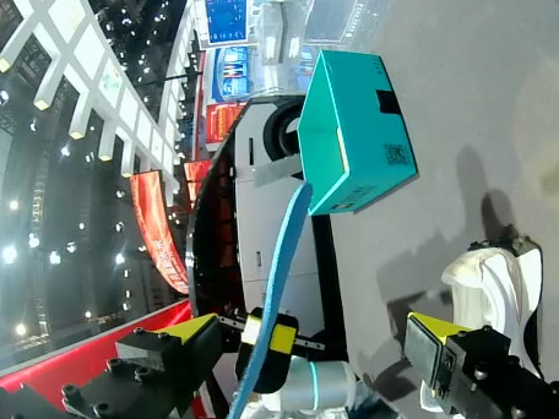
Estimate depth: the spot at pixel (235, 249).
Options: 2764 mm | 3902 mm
2764 mm
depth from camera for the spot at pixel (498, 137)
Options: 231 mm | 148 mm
231 mm
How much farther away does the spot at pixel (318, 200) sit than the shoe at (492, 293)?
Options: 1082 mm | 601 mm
601 mm
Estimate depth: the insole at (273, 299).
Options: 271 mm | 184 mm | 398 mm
184 mm
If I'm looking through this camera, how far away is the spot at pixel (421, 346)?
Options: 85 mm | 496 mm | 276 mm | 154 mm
85 mm
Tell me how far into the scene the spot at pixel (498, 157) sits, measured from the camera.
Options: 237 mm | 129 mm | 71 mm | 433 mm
237 mm
